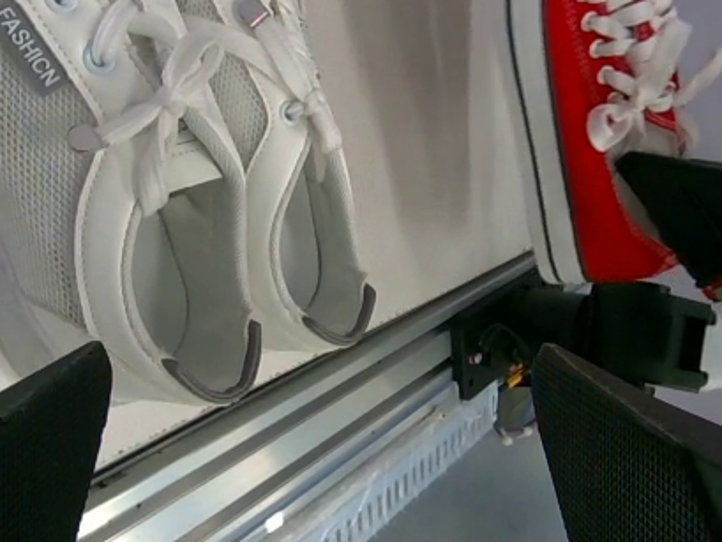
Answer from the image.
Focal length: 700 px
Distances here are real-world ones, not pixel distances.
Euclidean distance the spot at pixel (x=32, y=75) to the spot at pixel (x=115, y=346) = 8.6 centimetres
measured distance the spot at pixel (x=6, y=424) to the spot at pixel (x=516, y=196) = 54.2 centimetres
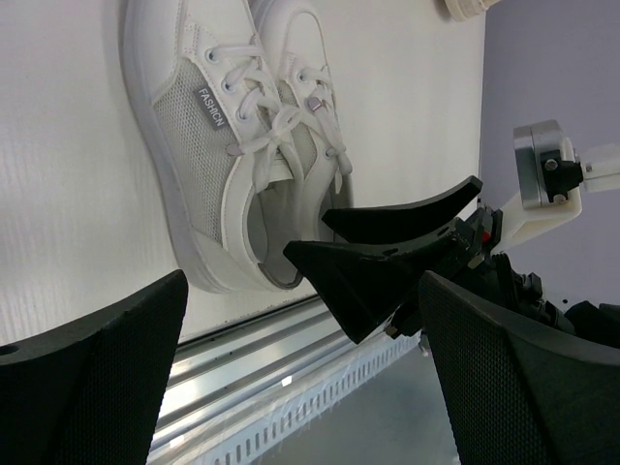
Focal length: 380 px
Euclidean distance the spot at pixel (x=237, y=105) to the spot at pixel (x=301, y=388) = 29.7 centimetres
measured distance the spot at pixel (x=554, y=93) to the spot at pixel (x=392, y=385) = 61.9 centimetres
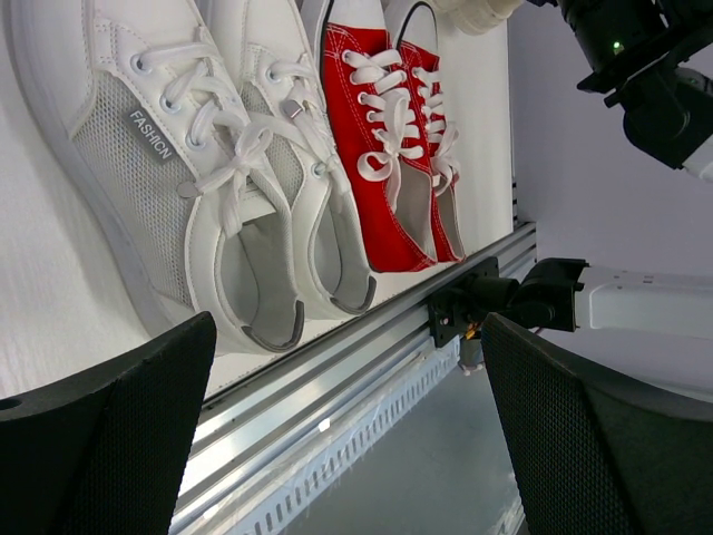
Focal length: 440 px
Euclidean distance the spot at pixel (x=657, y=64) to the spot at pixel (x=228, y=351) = 38.7 centimetres
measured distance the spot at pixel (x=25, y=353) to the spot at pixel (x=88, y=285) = 4.4 centimetres
